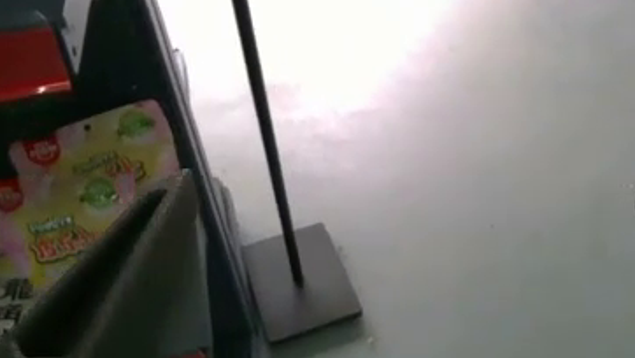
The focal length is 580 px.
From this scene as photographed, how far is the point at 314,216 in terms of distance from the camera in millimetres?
1565

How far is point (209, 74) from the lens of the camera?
2.045m

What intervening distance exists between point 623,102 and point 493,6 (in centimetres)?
69.4

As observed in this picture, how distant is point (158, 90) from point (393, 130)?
1.110m

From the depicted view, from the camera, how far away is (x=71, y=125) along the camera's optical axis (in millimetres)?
703

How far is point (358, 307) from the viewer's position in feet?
4.352

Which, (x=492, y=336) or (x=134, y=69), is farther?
(x=492, y=336)

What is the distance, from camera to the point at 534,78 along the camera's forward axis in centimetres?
196.1

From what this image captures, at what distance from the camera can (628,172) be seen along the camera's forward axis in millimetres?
1617

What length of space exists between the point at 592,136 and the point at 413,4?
3.043 ft

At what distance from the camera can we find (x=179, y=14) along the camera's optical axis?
2.308 metres

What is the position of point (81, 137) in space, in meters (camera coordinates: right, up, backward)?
(-0.275, 0.046, -0.703)

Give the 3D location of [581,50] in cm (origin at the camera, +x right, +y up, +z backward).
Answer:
(97.9, 47.6, -206.7)

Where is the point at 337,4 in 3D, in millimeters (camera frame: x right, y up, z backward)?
(87, 691, -2332)

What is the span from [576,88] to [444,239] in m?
0.844

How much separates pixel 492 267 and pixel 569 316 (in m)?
0.218

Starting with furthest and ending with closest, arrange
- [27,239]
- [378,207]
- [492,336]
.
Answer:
1. [378,207]
2. [492,336]
3. [27,239]

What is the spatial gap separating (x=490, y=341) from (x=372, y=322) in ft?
0.898

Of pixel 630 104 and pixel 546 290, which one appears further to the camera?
pixel 630 104

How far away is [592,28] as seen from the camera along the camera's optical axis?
2.156 m

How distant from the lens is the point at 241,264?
1.307 meters

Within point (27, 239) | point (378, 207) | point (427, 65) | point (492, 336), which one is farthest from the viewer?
point (427, 65)

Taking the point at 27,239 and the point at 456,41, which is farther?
the point at 456,41
